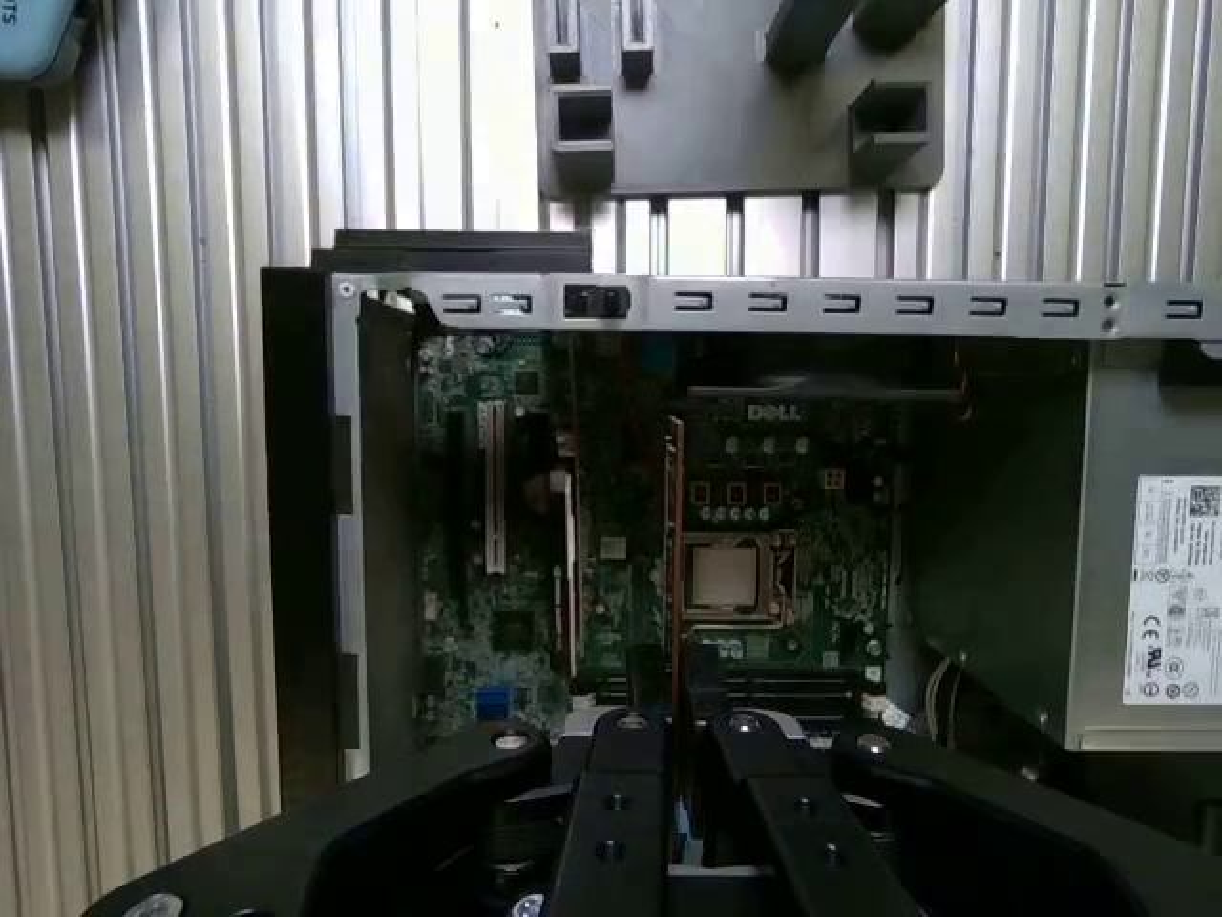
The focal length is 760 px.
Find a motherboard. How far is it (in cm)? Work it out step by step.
Location: (621, 501)
Endpoints: (422, 534), (892, 534)
Apparent span = 892 - 422 = 470 px
Physical span ≈ 24.4 cm
Distance = focal length · physical span / apparent span = 760 · 24.4 / 470 = 39.5 cm
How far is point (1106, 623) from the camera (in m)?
0.251
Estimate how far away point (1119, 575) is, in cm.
24.9
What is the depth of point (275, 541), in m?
0.233
